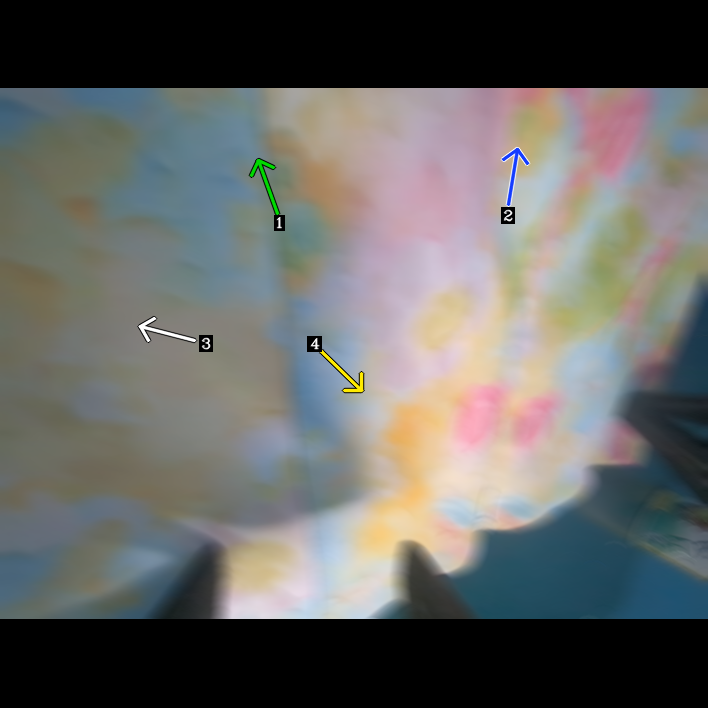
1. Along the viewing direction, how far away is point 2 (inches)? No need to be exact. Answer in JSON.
{"estimate_in": 4}
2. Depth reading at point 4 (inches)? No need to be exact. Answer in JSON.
{"estimate_in": 4}
